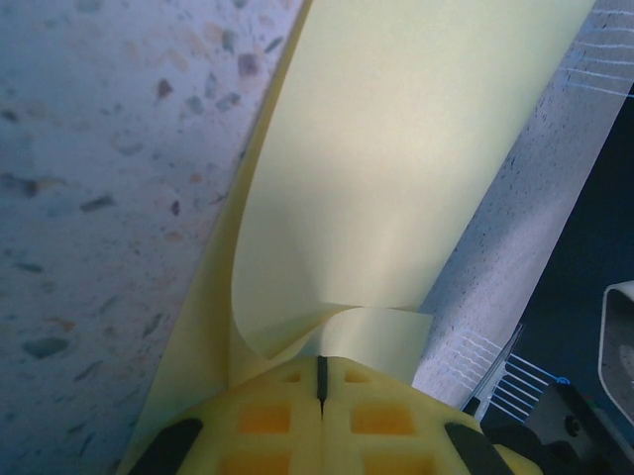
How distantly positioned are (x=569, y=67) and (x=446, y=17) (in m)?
0.139

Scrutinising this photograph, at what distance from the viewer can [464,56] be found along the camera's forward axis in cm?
8.9

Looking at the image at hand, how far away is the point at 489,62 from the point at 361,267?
2.57 inches

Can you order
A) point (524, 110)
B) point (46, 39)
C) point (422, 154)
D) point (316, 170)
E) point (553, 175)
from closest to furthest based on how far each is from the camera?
1. point (46, 39)
2. point (316, 170)
3. point (422, 154)
4. point (524, 110)
5. point (553, 175)

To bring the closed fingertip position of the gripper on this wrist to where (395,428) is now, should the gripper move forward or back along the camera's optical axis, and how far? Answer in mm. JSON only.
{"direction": "back", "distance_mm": 23}

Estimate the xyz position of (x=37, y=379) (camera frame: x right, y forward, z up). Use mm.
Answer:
(-32, 44, -16)

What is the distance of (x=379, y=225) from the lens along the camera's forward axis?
0.092 meters

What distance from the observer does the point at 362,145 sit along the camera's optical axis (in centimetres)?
7.4

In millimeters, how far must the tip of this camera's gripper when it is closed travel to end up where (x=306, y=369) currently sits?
14

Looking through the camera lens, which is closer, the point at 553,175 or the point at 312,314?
the point at 312,314

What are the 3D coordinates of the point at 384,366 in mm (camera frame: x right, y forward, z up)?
(24, 138, -46)

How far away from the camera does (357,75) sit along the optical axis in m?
0.064

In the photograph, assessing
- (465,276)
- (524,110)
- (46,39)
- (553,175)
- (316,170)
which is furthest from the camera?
(553,175)

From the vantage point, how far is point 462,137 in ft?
0.357

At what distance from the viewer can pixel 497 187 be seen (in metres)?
0.163

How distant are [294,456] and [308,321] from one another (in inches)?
1.31

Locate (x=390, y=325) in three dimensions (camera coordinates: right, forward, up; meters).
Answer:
(0.024, 0.126, -0.029)

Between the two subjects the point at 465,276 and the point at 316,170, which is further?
the point at 465,276

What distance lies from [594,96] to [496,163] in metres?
0.182

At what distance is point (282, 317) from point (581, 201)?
0.607m

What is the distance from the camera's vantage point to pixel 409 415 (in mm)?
66

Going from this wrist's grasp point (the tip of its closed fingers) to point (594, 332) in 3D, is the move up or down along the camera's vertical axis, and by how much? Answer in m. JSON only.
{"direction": "down", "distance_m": 0.107}

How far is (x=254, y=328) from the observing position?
0.234 ft

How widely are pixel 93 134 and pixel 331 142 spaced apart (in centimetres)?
3.8

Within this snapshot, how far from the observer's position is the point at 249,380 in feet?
0.251

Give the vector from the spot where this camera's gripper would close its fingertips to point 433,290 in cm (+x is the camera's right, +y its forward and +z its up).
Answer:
(4.4, 5.8, 1.3)

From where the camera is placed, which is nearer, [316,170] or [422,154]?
[316,170]
